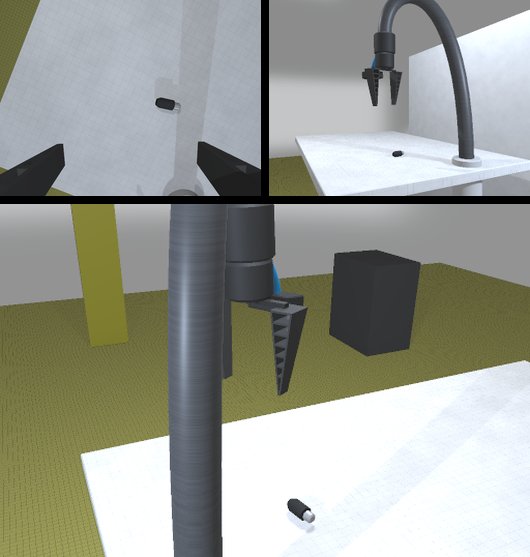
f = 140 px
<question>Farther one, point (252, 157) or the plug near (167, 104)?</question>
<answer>point (252, 157)</answer>
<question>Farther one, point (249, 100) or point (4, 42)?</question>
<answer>point (4, 42)</answer>
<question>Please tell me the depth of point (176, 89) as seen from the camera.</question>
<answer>281mm</answer>
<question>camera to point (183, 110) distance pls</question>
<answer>286mm</answer>
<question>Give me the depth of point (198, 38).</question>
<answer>272mm</answer>
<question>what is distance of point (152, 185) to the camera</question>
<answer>302mm</answer>
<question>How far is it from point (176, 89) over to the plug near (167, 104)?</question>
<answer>42mm</answer>
